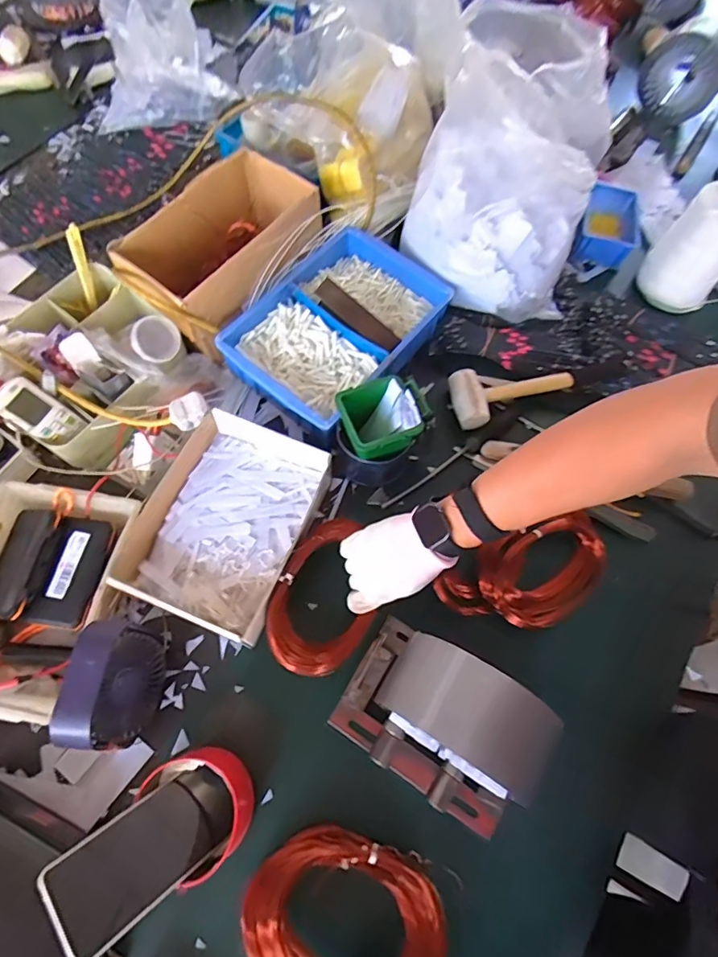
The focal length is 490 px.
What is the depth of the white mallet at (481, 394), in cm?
70.3
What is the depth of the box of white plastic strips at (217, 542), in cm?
59.9
